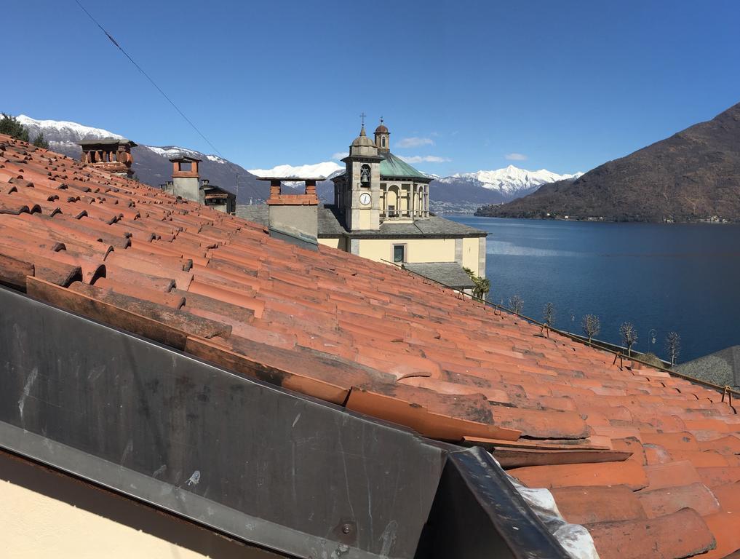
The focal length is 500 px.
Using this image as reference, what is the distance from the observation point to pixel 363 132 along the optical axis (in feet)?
132

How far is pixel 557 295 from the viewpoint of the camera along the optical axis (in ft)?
209

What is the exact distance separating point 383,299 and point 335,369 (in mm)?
3318

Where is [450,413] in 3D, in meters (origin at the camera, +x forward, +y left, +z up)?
(2.18, -0.34, -0.58)

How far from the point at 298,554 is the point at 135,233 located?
302cm

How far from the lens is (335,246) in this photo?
4000 cm

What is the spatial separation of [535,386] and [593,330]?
38579 millimetres

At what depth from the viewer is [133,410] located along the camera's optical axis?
1.67m

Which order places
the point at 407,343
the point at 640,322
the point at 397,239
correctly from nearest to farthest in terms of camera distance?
the point at 407,343 → the point at 397,239 → the point at 640,322

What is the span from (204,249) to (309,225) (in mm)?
5866

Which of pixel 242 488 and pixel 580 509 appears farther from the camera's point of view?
pixel 580 509

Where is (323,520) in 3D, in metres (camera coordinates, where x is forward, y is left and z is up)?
(1.75, 0.16, -0.84)

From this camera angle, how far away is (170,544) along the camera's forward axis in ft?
5.74

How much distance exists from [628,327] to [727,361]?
17970 mm

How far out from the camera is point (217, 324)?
2041mm

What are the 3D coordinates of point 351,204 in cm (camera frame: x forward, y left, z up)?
(3938, 142, 587)

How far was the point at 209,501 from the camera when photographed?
1.70 meters

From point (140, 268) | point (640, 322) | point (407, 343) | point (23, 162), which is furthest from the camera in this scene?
point (640, 322)

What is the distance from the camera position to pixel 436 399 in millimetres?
2180

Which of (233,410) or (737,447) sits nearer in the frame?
(233,410)

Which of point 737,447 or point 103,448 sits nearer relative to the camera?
point 103,448

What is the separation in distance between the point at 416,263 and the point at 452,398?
124 feet

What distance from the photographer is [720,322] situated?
52500 mm
